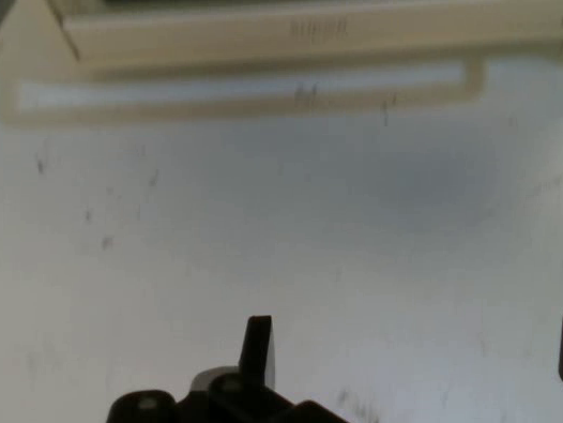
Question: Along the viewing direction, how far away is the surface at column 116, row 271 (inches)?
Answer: That's 19.4 in.

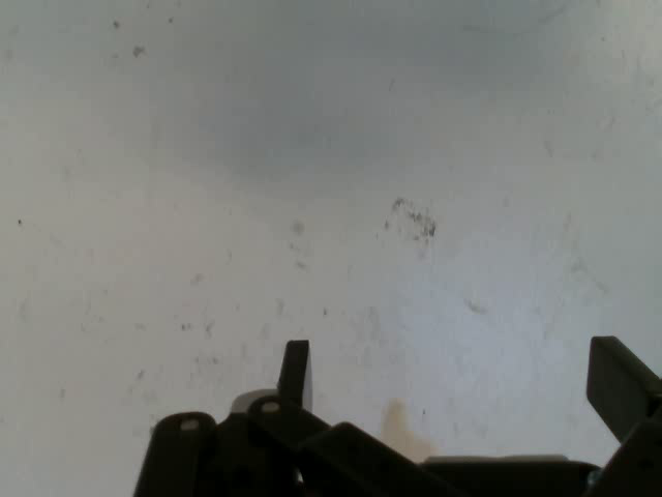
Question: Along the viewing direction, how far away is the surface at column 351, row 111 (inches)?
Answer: That's 16.9 in.

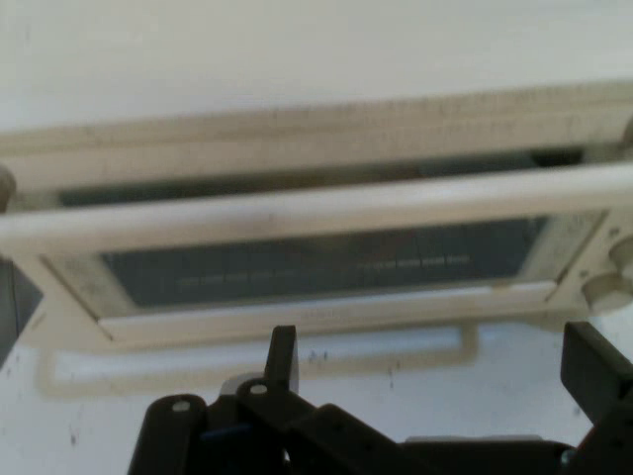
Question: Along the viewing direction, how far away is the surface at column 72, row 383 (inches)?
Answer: That's 21.6 in.

